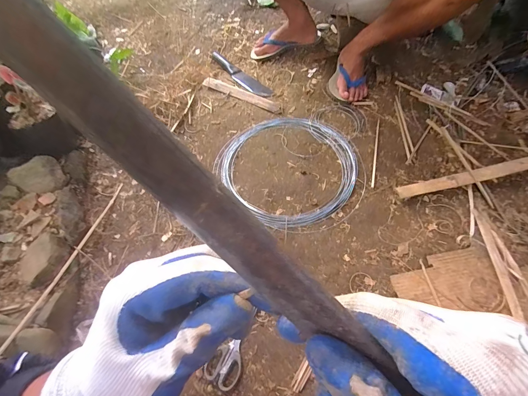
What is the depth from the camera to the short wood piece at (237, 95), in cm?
100.3
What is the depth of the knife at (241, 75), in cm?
105.9
